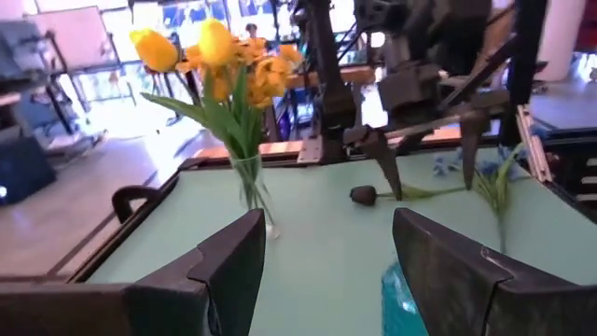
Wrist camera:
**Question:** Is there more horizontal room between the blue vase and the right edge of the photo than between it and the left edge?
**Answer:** No.

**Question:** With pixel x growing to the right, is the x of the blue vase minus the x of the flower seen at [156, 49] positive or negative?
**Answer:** Positive.

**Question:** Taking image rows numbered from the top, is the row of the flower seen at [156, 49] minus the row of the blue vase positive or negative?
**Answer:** Negative.

